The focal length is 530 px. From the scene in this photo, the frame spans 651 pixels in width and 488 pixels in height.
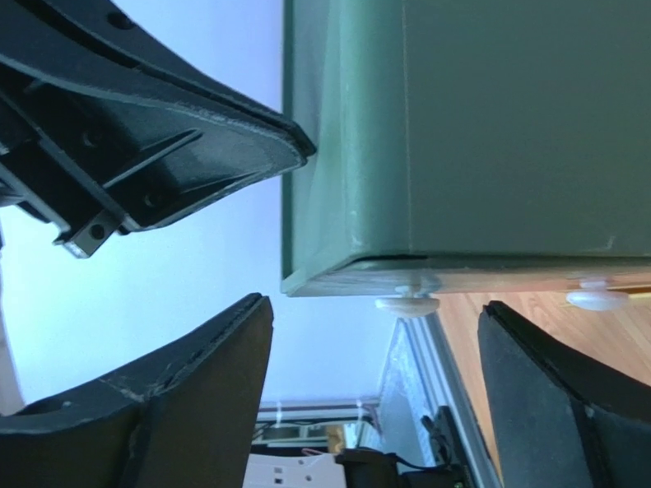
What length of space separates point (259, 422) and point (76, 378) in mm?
286

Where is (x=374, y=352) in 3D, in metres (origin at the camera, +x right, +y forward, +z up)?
(0.083, 0.878, -0.180)

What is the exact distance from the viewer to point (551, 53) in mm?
89

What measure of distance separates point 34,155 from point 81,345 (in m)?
0.650

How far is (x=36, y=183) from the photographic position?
0.663 ft

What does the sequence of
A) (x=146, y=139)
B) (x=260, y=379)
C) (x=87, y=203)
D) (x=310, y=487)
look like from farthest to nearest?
(x=310, y=487), (x=87, y=203), (x=146, y=139), (x=260, y=379)

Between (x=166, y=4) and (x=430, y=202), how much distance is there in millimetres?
587

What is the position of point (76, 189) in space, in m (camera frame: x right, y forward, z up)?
(-0.095, 0.212, 0.021)

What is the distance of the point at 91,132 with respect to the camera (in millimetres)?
197

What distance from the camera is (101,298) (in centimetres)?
74.4

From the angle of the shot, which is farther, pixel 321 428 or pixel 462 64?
pixel 321 428

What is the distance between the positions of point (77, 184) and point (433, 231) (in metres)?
0.173

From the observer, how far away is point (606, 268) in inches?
3.89

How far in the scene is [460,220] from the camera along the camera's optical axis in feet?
0.275

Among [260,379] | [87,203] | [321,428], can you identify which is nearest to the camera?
[260,379]

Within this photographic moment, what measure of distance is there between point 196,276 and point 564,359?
68.3 cm

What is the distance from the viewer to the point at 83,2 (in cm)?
18.4

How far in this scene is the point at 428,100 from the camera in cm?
8.5

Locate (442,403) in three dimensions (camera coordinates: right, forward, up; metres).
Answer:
(0.143, 0.633, -0.194)

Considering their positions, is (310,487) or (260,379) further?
(310,487)

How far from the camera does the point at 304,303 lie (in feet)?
2.602

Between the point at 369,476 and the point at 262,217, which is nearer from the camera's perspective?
the point at 369,476

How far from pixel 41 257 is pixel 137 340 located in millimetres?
174
